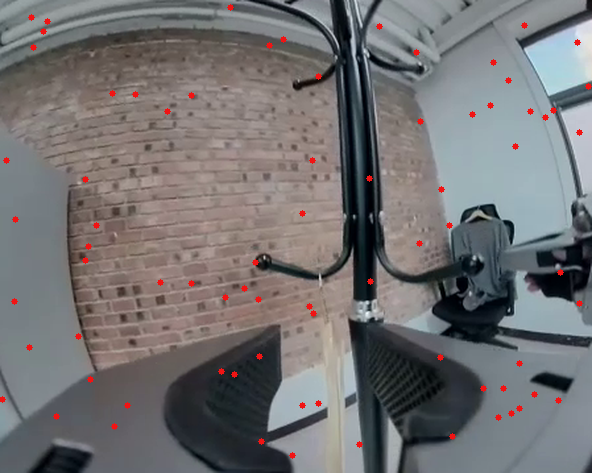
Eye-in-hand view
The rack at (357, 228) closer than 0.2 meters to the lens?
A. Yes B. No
B
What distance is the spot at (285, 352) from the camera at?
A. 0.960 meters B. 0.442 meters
A
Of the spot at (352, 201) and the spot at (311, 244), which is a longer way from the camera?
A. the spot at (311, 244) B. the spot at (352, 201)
A
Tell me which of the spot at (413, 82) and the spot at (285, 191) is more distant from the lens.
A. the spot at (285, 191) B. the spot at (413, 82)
B
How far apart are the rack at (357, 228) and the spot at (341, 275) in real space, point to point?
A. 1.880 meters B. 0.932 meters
B
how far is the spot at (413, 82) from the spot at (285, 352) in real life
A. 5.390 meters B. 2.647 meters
B
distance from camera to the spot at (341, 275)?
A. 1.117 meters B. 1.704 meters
A
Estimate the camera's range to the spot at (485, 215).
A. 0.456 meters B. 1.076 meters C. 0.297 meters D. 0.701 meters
B
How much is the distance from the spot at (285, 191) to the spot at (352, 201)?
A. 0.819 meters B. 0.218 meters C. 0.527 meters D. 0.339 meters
A
